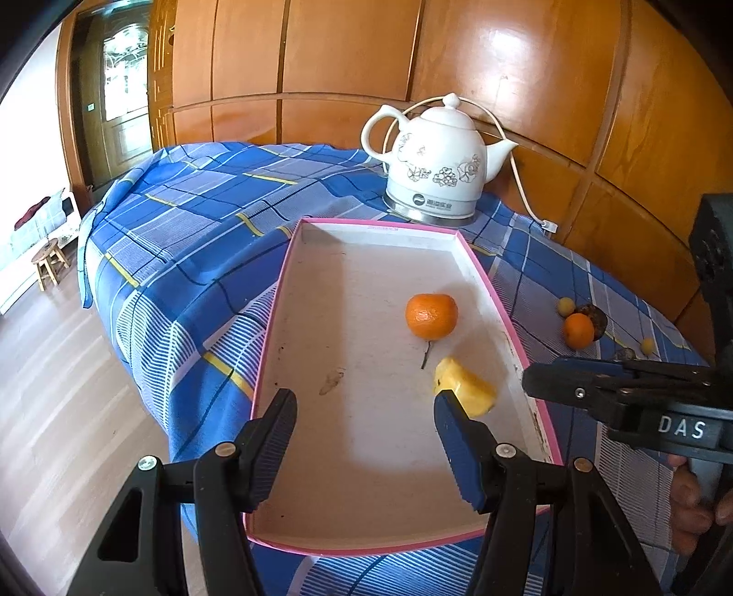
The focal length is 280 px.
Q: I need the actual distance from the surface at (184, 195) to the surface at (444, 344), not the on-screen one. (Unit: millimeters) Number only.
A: 507
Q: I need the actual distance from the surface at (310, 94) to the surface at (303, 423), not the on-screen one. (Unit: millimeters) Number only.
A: 732
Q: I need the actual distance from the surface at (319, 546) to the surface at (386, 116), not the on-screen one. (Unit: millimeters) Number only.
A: 476
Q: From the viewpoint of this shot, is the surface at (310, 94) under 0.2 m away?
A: No
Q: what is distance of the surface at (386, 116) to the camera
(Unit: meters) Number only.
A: 0.34
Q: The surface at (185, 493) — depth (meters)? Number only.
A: 0.06
